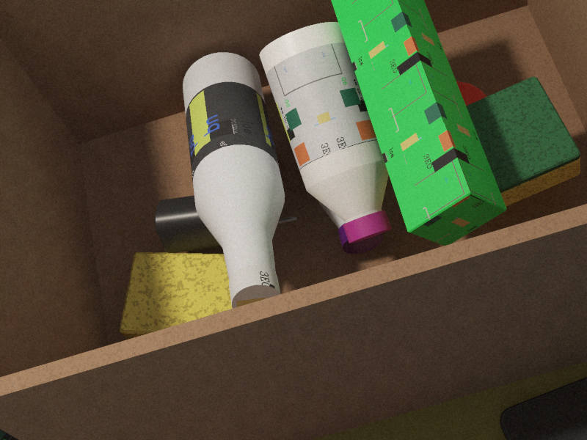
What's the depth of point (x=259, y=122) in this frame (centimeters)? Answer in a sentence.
The estimated depth of point (x=259, y=122) from the camera is 67.1 centimetres.

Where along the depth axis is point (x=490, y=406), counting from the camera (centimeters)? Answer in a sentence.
The distance between the camera and point (x=490, y=406) comes out to 63.9 centimetres.

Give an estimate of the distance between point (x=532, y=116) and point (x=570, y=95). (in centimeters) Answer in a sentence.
The distance from point (x=532, y=116) to point (x=570, y=95) is 10.9 centimetres.

